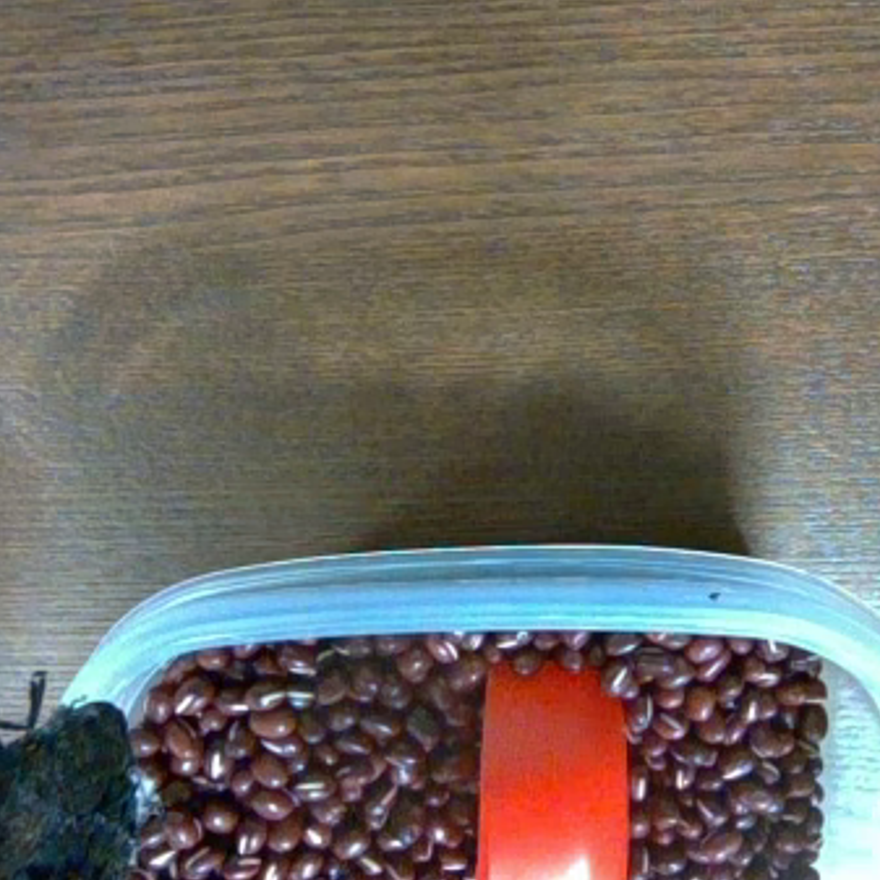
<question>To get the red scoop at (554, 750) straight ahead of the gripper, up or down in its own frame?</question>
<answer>down</answer>
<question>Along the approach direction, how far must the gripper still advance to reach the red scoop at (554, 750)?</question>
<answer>2.0 inches</answer>
